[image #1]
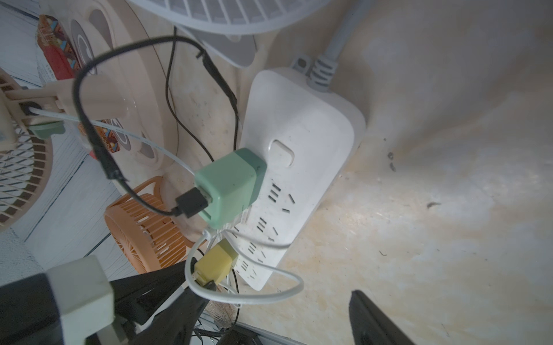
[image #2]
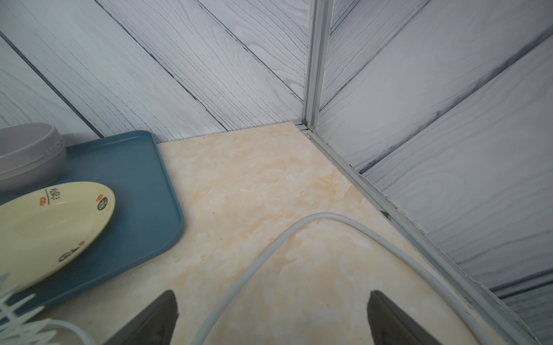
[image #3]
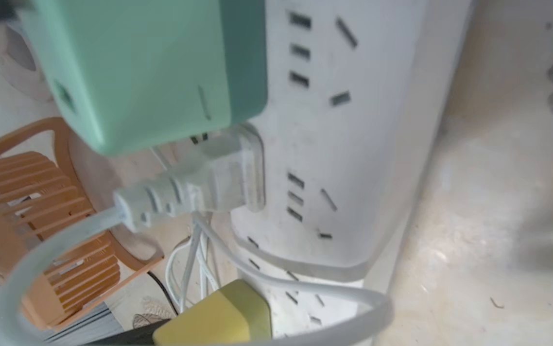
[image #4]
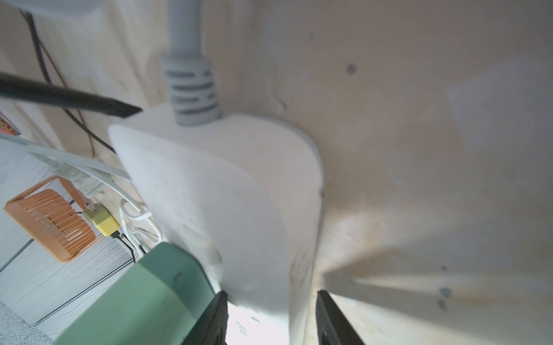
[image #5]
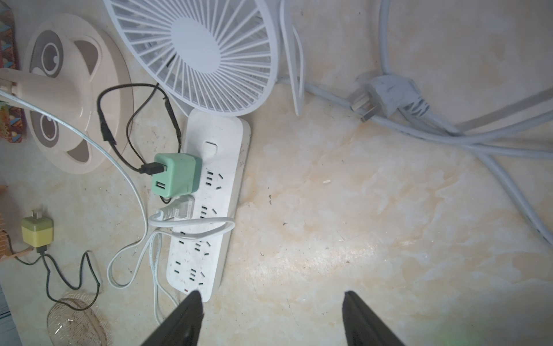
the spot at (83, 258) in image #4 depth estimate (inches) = 22.3
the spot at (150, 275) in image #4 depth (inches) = 3.1
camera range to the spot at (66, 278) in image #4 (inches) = 22.2
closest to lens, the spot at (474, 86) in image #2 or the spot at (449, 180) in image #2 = spot at (474, 86) in image #2
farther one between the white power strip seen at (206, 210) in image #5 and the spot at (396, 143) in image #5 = white power strip seen at (206, 210) in image #5
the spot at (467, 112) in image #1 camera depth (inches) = 3.5
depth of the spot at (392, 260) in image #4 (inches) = 2.6
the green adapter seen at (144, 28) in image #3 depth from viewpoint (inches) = 3.0
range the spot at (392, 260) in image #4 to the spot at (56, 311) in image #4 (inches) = 36.3
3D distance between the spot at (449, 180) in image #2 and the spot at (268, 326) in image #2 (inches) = 10.6
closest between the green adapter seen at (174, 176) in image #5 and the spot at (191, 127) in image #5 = green adapter seen at (174, 176) in image #5
